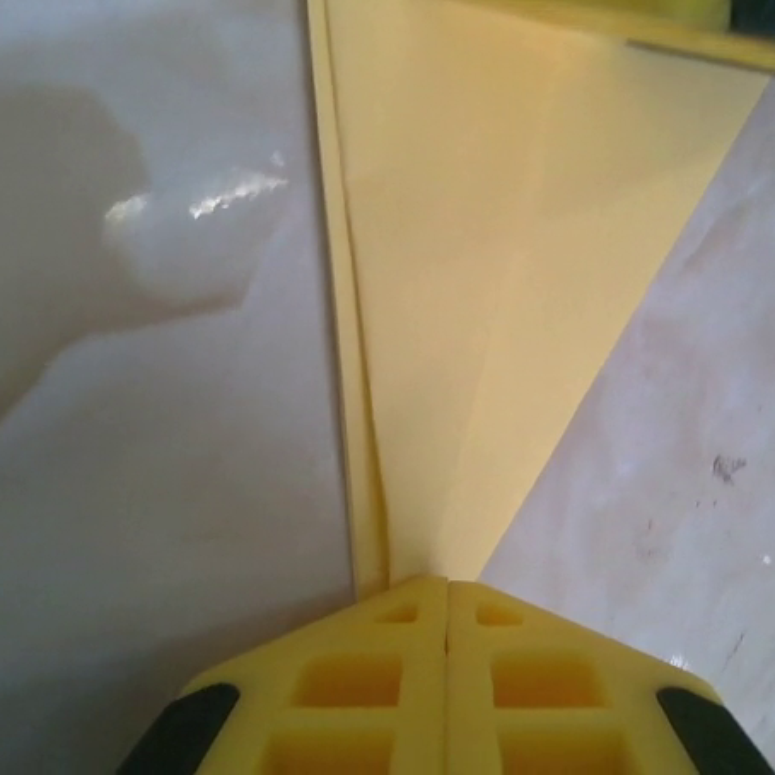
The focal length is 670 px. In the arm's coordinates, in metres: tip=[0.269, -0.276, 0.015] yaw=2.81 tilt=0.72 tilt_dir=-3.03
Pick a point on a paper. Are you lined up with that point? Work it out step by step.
Paper: at (471, 299)
Where the gripper would land if lowered vertically: (436, 608)
Gap right in the image: about 0.006 m
Gap up in the image: about 0.044 m
Image right, in the arm's axes = (cos(yaw), sin(yaw)) = (cos(2.81), sin(2.81)) = (-0.946, 0.326)
Image up, in the arm's axes = (-sin(yaw), cos(yaw)) = (-0.326, -0.946)
Move = gap right * image right + gap up * image up = 0.006 * (-0.946, 0.326) + 0.044 * (-0.326, -0.946) = (-0.020, -0.040) m
Goal = tip + move = (0.269, -0.276) + (-0.020, -0.040) = (0.249, -0.316) m
Length of the move = sqrt((-0.020)^2 + (-0.040)^2) = 0.045 m
Lined up (within 0.02 m)? 0.045 >= 0.02, so no
